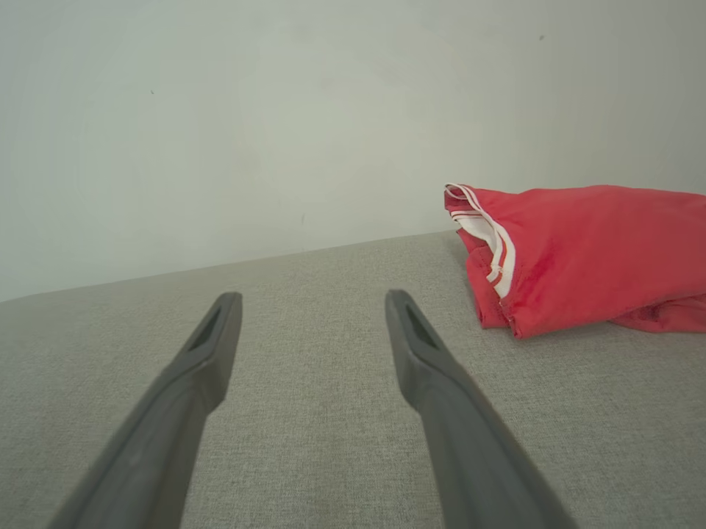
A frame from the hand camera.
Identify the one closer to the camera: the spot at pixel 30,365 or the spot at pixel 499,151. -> The spot at pixel 30,365
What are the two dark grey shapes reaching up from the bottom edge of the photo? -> Gripper fingers
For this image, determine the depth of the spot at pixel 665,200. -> 11.7 in
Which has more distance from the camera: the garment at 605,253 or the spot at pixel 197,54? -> The spot at pixel 197,54
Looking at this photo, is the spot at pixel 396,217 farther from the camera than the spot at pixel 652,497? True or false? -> True
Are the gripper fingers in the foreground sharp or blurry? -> Blurry
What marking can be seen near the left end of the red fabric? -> It has white stripes or trim.
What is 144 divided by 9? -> 16
